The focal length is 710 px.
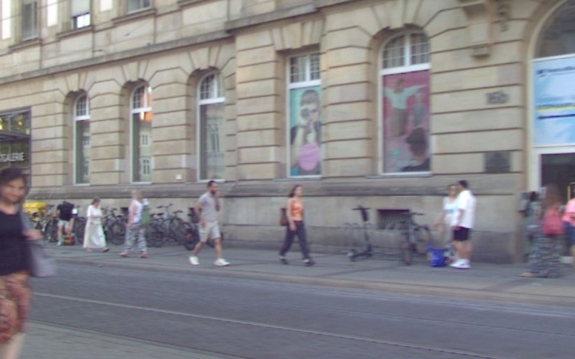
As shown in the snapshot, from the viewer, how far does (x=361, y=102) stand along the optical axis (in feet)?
58.9

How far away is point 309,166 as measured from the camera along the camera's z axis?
19811mm

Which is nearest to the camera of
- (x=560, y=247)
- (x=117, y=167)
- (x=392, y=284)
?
(x=392, y=284)

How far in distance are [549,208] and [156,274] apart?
7.38m

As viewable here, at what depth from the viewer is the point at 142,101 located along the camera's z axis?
25208mm

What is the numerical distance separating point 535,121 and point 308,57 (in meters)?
6.62

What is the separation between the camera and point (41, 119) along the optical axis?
2793cm

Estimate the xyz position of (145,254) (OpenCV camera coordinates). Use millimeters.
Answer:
(-3398, 1750, 16780)

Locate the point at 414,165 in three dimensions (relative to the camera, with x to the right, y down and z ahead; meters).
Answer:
(3.05, -0.33, 17.63)

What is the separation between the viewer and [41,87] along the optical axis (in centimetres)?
2787

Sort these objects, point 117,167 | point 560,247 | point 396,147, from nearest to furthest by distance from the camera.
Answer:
1. point 560,247
2. point 396,147
3. point 117,167

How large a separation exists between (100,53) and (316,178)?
1055 centimetres

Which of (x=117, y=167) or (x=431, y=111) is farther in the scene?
(x=117, y=167)

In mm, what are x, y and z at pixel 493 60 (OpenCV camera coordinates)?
(4452, -2520, 15926)

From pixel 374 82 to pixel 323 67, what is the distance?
1.61 metres

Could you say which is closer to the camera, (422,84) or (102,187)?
(422,84)

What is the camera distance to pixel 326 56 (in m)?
18.6

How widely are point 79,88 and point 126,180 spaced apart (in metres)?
4.12

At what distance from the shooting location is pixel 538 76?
1581 centimetres

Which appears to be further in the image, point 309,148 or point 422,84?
point 309,148

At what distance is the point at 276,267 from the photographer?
48.3ft

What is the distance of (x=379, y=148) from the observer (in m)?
18.0

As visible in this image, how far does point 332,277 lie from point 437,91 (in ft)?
20.6
